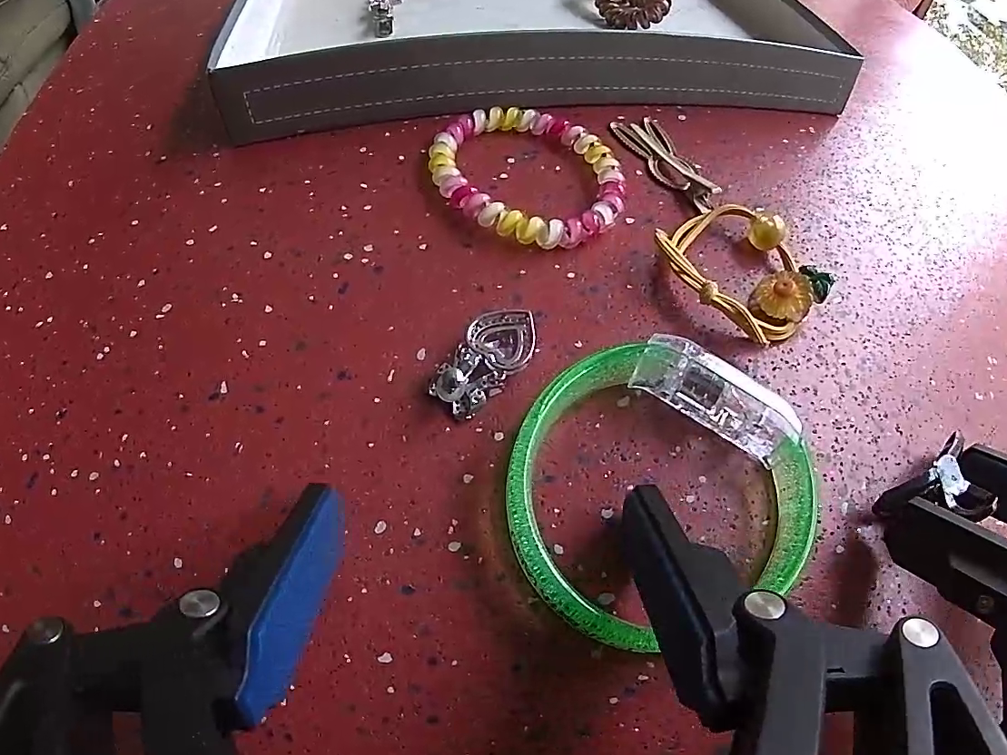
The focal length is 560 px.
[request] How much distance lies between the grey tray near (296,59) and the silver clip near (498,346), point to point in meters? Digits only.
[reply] 0.127
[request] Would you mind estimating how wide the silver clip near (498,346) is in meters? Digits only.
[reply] 0.015
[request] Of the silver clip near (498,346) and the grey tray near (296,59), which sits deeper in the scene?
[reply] grey tray
